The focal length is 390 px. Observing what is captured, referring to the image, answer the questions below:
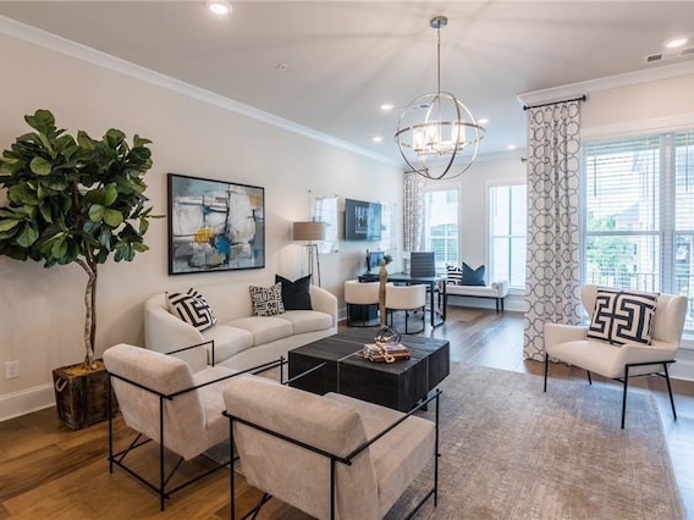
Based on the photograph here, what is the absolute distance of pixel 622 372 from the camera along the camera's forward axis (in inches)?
117

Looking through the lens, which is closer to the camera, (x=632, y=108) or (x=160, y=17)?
(x=160, y=17)

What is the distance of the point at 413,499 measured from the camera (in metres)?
2.09

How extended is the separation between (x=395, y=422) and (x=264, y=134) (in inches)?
170

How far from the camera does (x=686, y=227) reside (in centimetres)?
395

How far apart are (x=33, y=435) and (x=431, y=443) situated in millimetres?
2798

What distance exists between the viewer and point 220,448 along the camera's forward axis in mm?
2623

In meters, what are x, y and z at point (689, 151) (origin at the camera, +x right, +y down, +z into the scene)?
(3.38, -1.07, 3.91)

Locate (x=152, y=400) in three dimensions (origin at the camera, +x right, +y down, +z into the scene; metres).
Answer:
(-1.02, 0.74, 2.06)

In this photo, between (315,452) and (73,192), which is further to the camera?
(73,192)

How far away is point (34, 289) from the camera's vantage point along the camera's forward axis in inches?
124

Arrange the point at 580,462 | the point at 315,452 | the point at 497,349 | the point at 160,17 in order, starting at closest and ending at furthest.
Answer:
the point at 315,452 → the point at 580,462 → the point at 160,17 → the point at 497,349

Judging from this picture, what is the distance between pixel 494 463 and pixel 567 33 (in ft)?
10.9

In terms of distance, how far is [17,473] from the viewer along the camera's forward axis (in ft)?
7.69

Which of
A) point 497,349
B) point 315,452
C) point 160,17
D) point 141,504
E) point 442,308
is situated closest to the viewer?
point 315,452

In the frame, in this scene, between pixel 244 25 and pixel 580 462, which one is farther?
pixel 244 25

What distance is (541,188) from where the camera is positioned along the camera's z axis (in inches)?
176

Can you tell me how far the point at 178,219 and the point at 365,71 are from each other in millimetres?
2435

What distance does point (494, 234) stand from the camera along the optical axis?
7.78 meters

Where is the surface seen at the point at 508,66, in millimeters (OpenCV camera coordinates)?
(1563, -1870, 3813)

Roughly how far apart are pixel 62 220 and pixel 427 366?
283 cm

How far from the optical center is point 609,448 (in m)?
2.61

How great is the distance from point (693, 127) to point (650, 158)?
40cm
